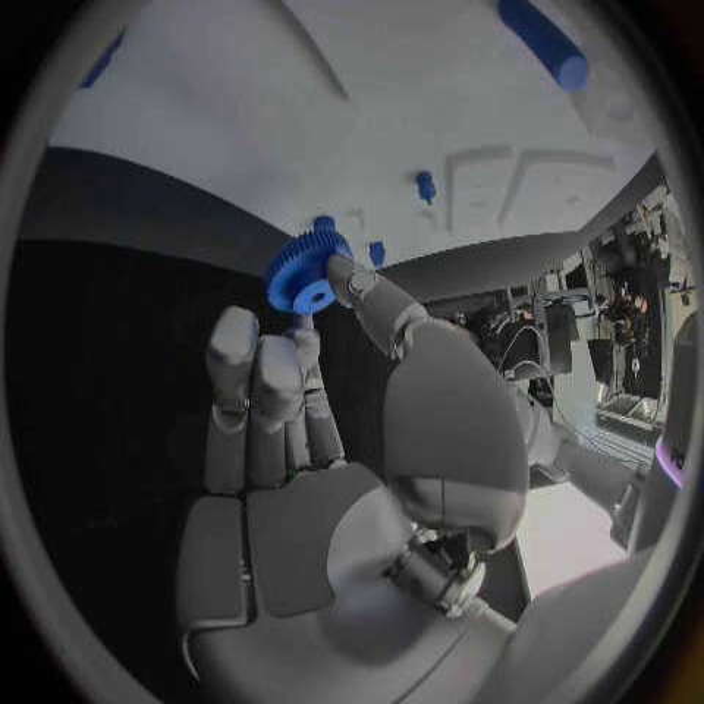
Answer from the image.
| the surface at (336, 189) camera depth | 14cm |
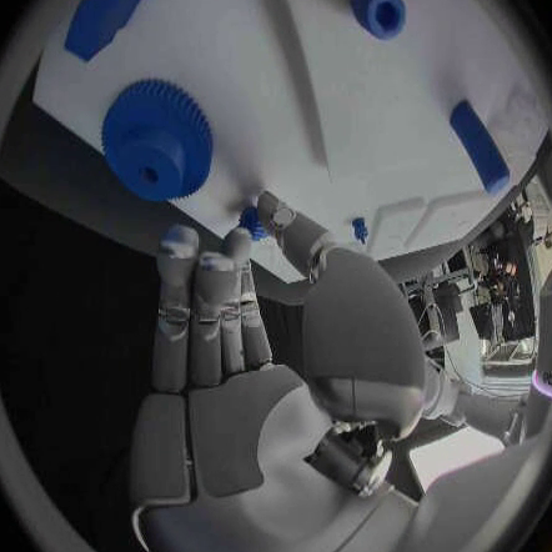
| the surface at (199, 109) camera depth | 6cm |
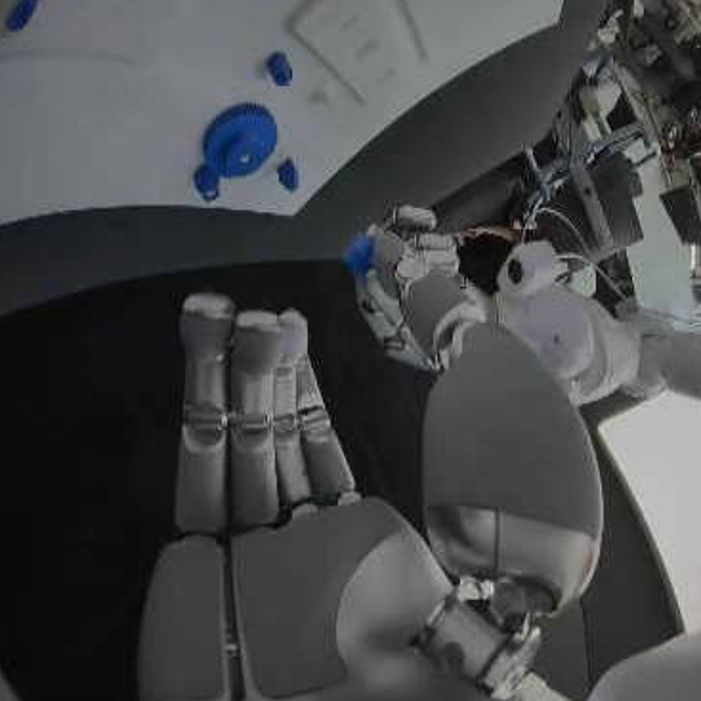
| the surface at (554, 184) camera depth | 92cm |
